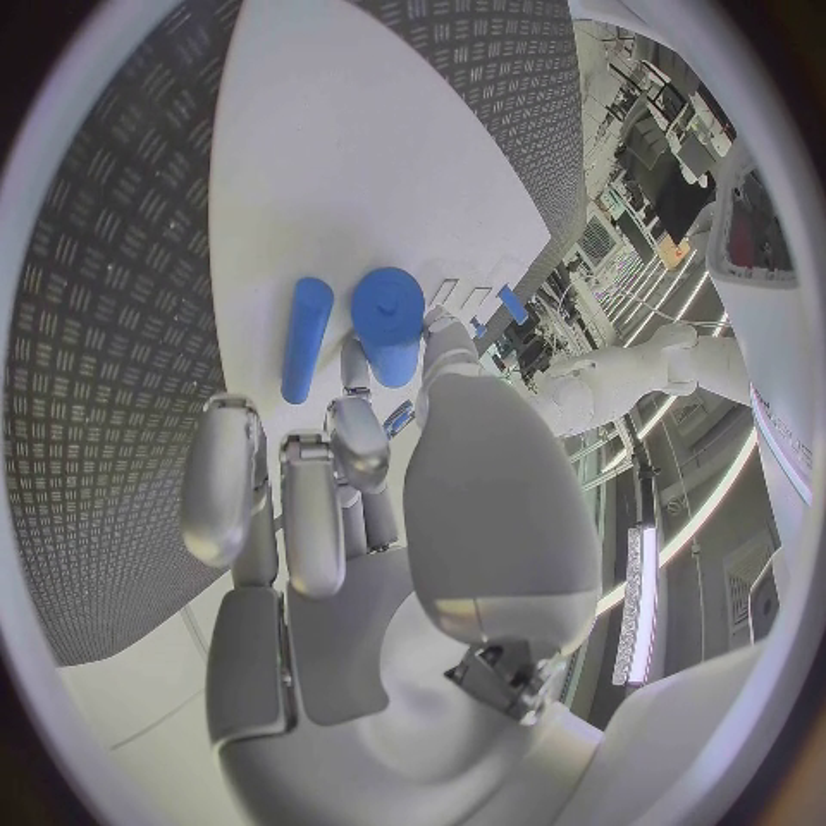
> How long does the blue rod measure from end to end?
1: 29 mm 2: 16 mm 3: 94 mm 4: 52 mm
4: 52 mm
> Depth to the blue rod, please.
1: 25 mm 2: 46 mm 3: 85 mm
3: 85 mm
